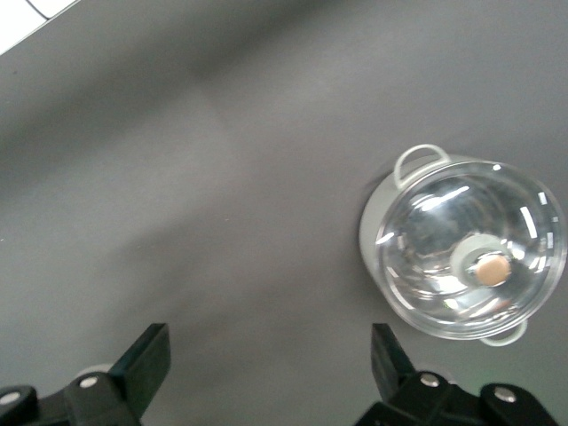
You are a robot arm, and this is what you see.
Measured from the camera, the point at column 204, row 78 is 53.7 cm away.
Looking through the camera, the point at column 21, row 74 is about 54.6 cm away.
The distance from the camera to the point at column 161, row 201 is 57.6 cm.
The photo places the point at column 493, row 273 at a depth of 38.4 cm.
